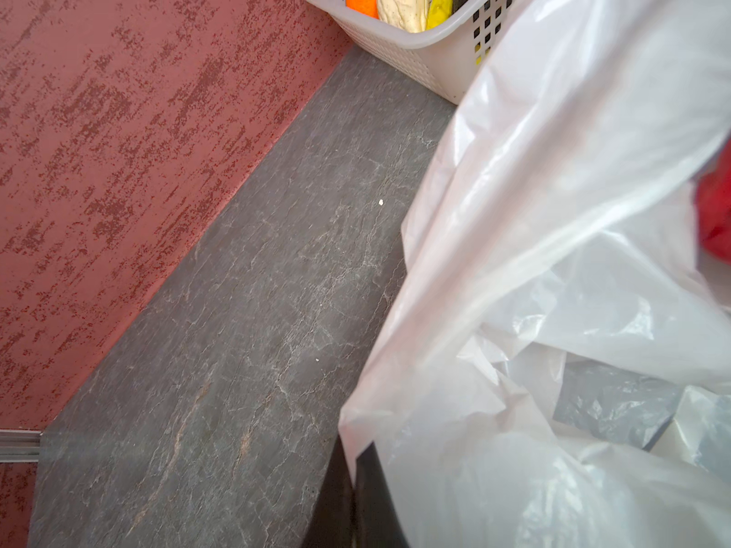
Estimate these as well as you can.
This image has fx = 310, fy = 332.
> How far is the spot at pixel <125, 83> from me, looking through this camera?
Roughly 39.1 cm.
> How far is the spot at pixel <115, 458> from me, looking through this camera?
Roughly 39.8 cm.
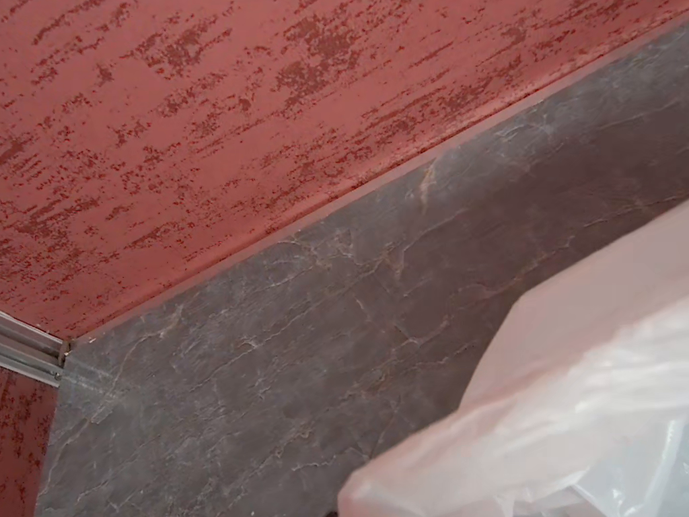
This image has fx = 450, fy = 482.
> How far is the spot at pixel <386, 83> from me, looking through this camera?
Roughly 37.2 cm.
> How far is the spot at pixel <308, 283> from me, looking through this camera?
Roughly 39.3 cm.
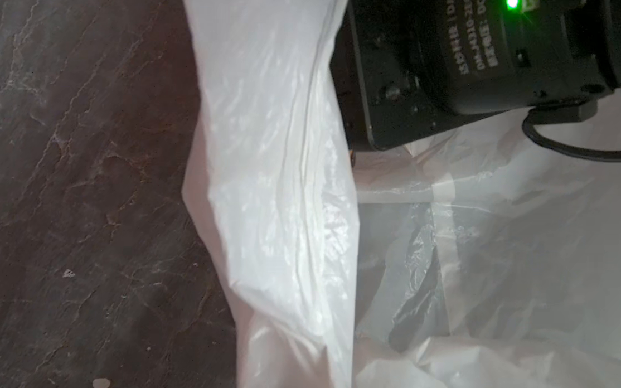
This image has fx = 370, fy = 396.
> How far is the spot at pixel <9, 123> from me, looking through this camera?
Roughly 24.6 cm.
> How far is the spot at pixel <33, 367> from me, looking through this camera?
Roughly 20.9 cm.
